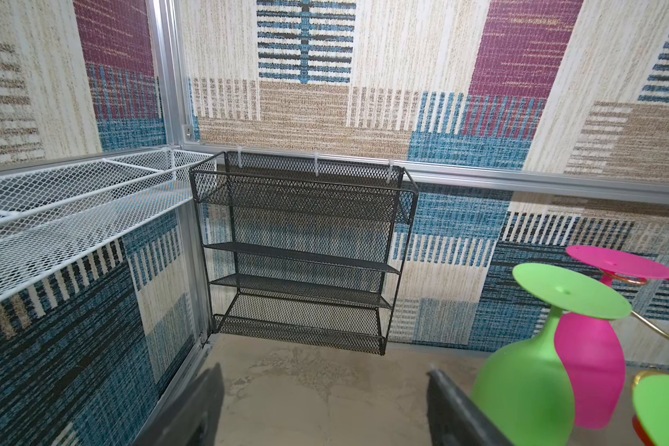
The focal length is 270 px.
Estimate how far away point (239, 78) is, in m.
0.47
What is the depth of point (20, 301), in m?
0.28
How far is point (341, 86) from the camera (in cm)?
46.5
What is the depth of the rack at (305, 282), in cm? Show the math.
Real size ≈ 44.9 cm
Edge pixels: (200, 235), (404, 262)
Size in pixels = √((404 - 200)² + (262 - 235)²) = 206 px
Distance = focal length × real size / size in pixels = 270 × 44.9 / 206 = 58.8 cm
